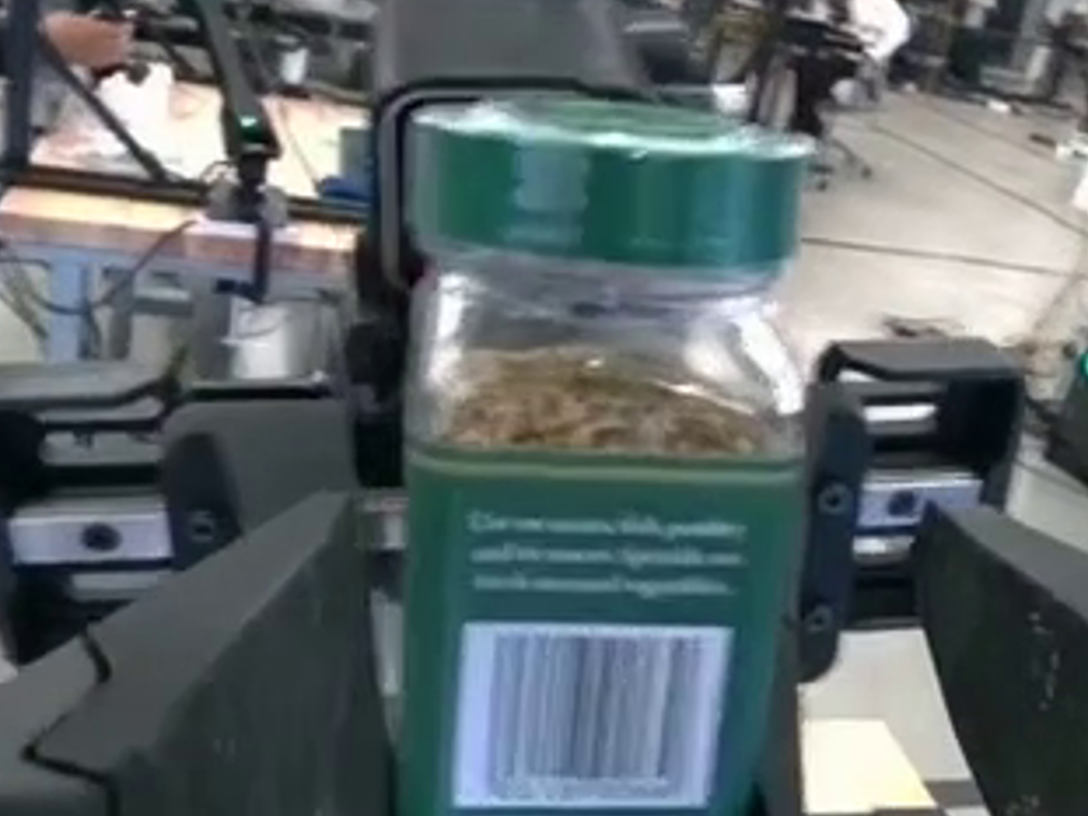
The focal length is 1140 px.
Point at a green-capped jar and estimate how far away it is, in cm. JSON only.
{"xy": [606, 379], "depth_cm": 11.5}
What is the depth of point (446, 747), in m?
0.122
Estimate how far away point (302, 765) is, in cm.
8.9
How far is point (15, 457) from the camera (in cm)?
19.0
